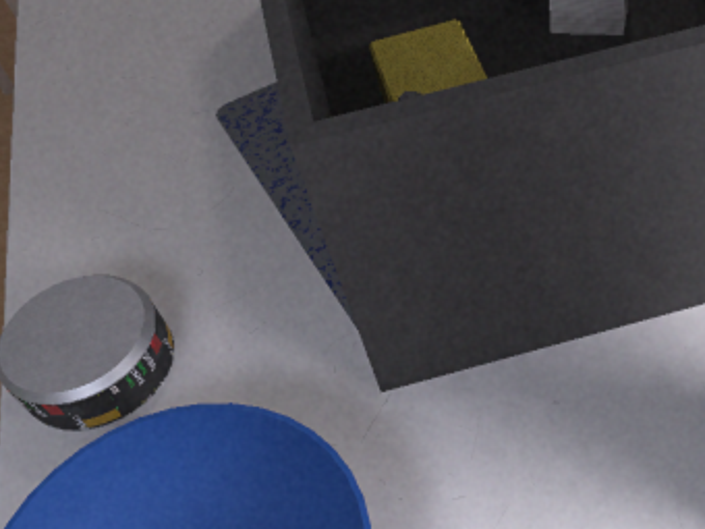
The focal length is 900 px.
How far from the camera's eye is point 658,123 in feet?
1.221

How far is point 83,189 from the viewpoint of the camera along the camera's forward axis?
63.6 cm

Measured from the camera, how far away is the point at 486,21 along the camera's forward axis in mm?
667

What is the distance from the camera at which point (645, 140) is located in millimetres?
378

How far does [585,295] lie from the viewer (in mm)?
447

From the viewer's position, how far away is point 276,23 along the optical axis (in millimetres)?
408

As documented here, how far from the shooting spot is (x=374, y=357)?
455 mm

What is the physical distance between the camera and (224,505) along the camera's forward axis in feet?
1.454
